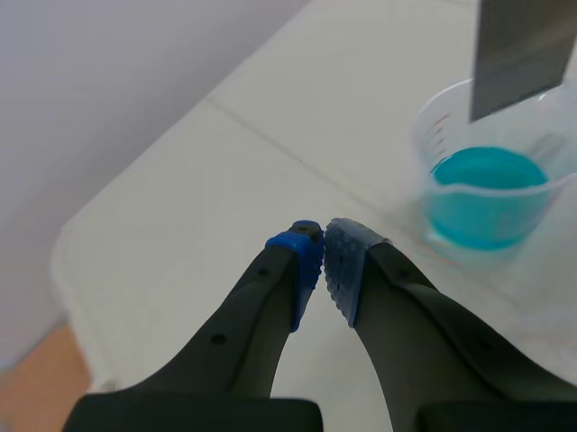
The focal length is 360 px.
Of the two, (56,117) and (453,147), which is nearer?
(453,147)

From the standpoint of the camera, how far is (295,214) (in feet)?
1.06

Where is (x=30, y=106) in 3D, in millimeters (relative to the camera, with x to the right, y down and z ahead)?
(-341, -152, 458)

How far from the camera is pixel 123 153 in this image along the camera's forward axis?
22.44 inches

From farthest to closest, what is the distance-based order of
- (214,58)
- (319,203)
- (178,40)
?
(214,58), (178,40), (319,203)

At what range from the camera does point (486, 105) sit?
240mm

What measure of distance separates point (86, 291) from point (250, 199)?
0.19 m

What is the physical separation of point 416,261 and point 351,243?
174mm

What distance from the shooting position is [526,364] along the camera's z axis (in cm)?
6.1

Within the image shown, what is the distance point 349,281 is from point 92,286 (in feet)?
1.10

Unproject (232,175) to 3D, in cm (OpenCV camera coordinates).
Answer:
(-6.2, -5.0, 37.3)

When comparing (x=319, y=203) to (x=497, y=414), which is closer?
(x=497, y=414)

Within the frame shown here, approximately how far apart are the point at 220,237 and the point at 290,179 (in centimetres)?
8.7

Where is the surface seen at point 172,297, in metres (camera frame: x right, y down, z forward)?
(-0.108, 0.068, 0.322)

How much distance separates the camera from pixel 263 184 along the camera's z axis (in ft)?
1.16

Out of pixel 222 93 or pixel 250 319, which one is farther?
pixel 222 93

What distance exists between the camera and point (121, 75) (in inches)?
20.06

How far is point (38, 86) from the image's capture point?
0.45 m

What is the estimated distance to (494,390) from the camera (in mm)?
55

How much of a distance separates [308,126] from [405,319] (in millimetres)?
314

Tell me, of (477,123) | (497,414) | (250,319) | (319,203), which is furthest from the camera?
(319,203)

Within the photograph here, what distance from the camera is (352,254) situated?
0.11 m

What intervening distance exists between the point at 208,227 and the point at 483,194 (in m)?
0.24
